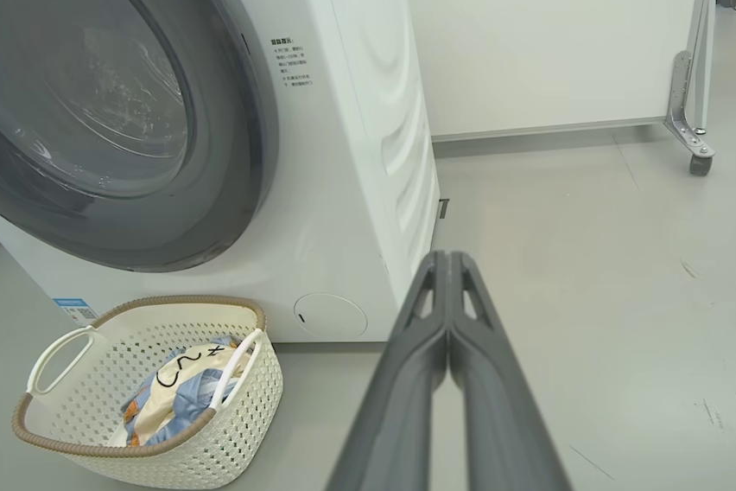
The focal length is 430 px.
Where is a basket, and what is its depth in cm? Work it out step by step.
Location: (68, 421)
Edge pixels: (27, 392), (281, 392)
Span in pixels = 281 - 27 = 254 px
Real span ~ 30.0 cm
Distance = focal length * real span / span in pixels = 430 * 30.0 / 254 = 50.8 cm
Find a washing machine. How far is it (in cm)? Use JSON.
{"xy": [149, 68], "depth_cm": 45.8}
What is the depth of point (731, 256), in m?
0.701
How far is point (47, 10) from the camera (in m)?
0.416
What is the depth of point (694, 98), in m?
0.978
